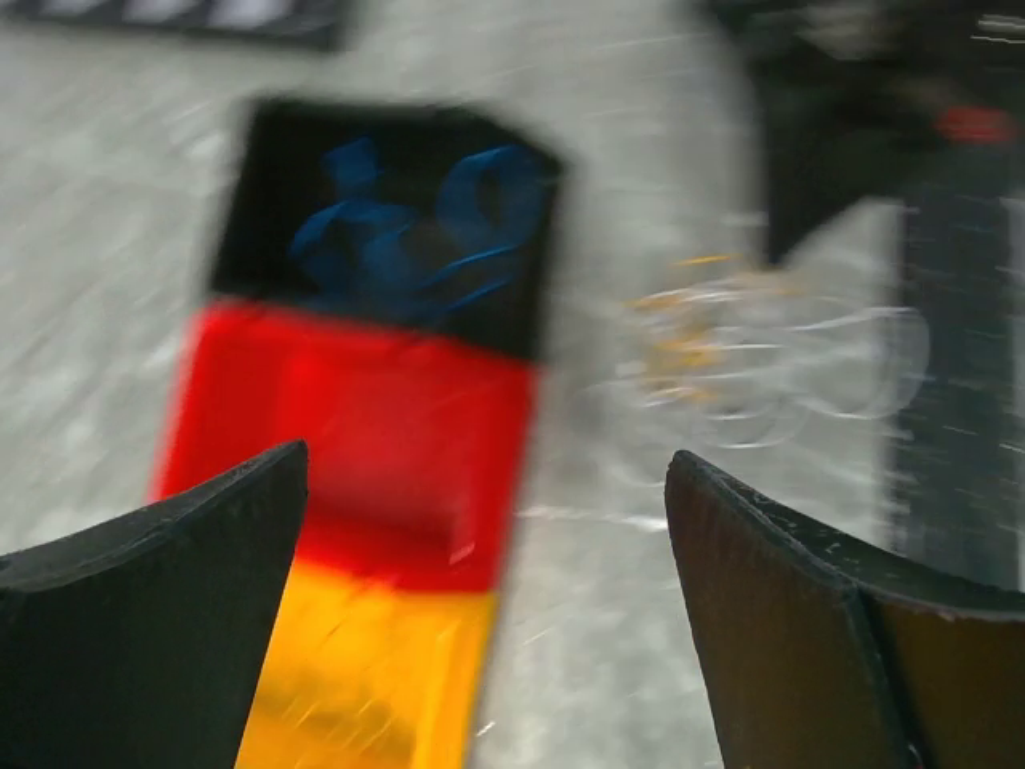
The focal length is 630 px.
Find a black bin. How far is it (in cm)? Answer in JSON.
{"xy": [407, 217], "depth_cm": 39.4}
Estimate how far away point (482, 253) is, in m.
0.381
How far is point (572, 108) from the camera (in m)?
0.384
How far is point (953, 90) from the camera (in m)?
0.192
